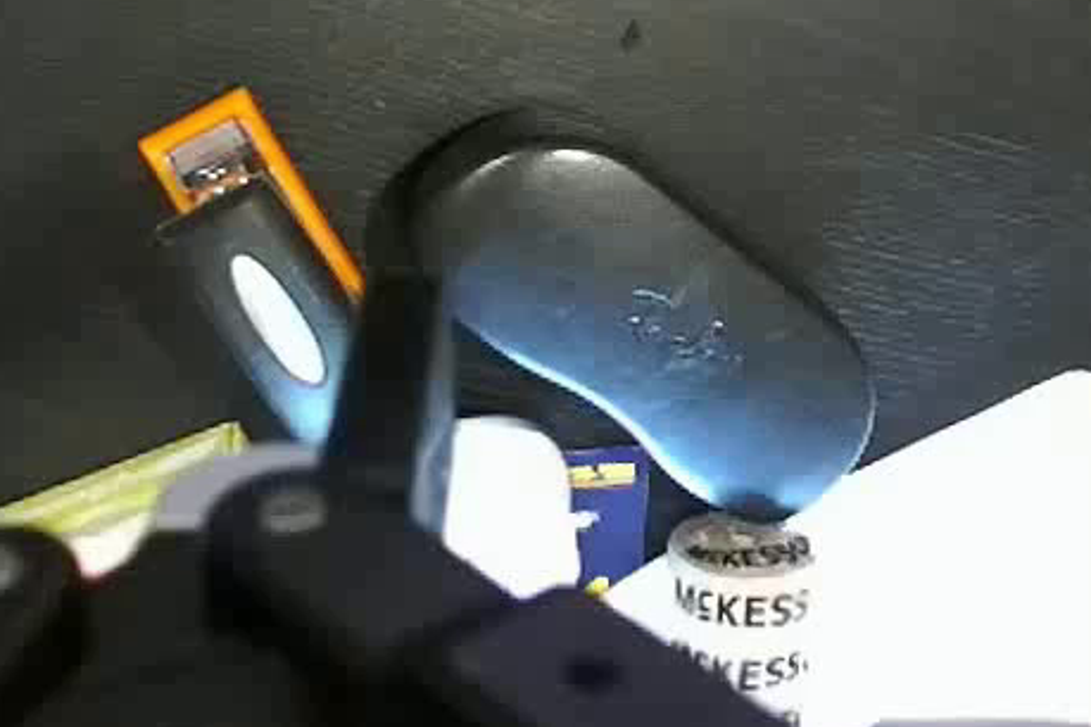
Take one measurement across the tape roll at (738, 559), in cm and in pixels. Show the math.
Actual size: about 4.5 cm
Edges: (676, 615), (814, 619)
Apparent size = sqrt((814 - 676)^2 + (619 - 615)^2) = 138 px
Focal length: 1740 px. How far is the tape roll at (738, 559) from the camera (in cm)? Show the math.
Depth = focal length * actual size / apparent size = 1740 * 4.5 / 138 = 56.7 cm
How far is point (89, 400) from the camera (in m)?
0.536
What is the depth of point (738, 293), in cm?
52.8
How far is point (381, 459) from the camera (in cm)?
12.7
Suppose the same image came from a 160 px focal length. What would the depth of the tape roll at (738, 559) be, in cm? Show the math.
Depth = focal length * actual size / apparent size = 160 * 4.5 / 138 = 5.2 cm
